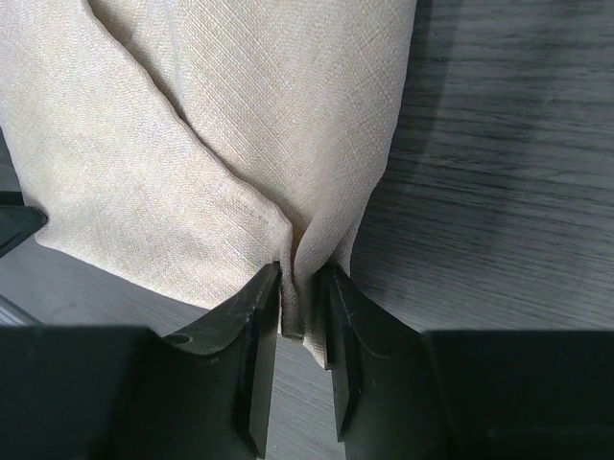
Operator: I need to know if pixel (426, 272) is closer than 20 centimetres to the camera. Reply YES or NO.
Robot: YES
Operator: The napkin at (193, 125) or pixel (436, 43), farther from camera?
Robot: the napkin at (193, 125)
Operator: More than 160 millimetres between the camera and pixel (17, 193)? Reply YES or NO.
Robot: YES
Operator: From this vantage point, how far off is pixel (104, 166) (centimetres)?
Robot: about 18.3 centimetres
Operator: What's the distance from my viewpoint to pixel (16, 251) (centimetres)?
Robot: about 37.3 centimetres
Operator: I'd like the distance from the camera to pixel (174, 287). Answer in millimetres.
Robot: about 184 millimetres
